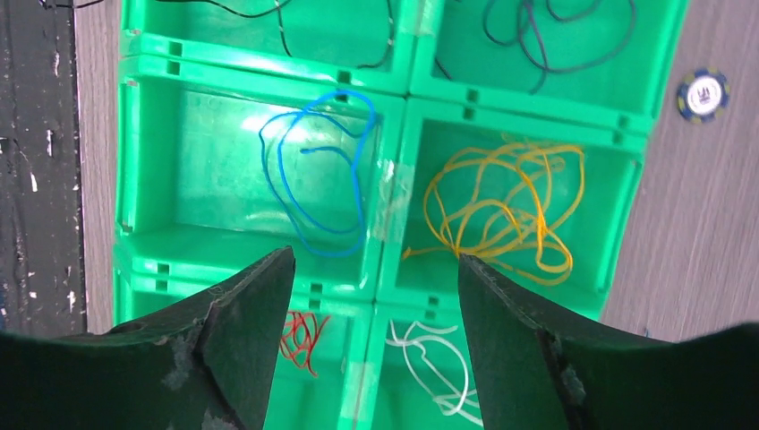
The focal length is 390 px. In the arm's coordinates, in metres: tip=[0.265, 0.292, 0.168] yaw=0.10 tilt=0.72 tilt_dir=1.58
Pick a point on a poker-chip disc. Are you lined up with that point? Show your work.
Poker-chip disc: at (704, 87)
Where the gripper would land if lowered straight down: (366, 223)
Gap right in the image ≈ 0.261 m
Gap up in the image ≈ 0.090 m
Image right, in the arm's axes = (cos(yaw), sin(yaw)) = (cos(0.10), sin(0.10)) = (0.995, 0.100)
Image up, in the arm's axes = (-sin(yaw), cos(yaw)) = (-0.100, 0.995)
Move = gap right * image right + gap up * image up = 0.261 * (0.995, 0.100) + 0.090 * (-0.100, 0.995) = (0.251, 0.116) m
Goal = tip + move = (0.265, 0.292) + (0.251, 0.116) = (0.516, 0.408) m
Length of the move = sqrt(0.251^2 + 0.116^2) = 0.277 m
Lined up (within 0.02 m)? 0.277 >= 0.02, so no
